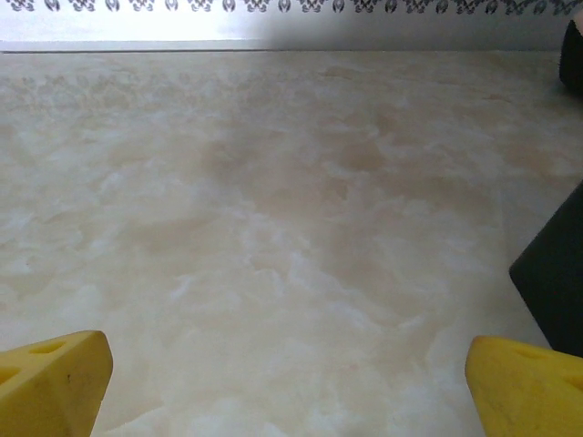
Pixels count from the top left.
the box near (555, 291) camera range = 16.7 centimeters.
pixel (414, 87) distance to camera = 35.2 centimeters.
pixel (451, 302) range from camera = 18.6 centimeters.
